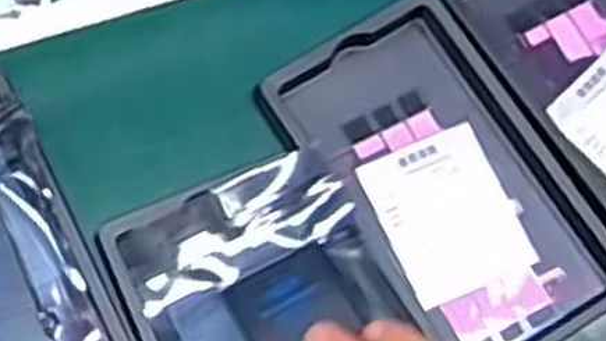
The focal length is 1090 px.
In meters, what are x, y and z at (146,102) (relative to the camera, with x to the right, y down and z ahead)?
(-0.071, -0.031, 0.495)

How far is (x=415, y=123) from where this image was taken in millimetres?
498

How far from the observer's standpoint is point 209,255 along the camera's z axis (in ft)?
1.507

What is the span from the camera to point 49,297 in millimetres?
446

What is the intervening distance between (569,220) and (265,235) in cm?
13.2

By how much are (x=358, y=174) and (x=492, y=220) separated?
2.41 inches

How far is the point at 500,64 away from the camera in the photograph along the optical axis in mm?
504

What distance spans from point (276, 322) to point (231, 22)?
154 millimetres

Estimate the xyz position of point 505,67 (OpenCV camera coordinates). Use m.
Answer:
(0.088, -0.045, 0.506)

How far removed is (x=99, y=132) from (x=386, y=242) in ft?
0.438

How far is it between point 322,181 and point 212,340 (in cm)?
8.1

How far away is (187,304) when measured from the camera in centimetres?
45.5

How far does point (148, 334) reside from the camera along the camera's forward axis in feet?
1.456

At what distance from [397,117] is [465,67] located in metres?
0.038

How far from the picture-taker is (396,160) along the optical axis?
1.611ft

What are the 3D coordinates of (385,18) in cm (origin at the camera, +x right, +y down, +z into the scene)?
(3.5, -6.7, 50.0)

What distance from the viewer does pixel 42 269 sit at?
44.9 cm

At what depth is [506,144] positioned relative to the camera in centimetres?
49.8
